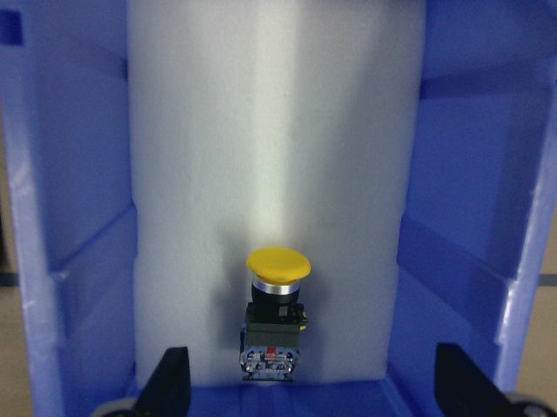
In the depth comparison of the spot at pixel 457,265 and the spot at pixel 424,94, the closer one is the spot at pixel 457,265.
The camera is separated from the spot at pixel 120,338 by 228 millimetres.
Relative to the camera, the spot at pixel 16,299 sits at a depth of 286 millimetres.
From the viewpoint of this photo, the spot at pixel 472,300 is 192 millimetres away.
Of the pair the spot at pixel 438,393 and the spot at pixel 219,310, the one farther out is the spot at pixel 219,310.
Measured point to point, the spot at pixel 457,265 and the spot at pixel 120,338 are 186 millimetres apart.
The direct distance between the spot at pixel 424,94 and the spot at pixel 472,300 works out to 122 millimetres.
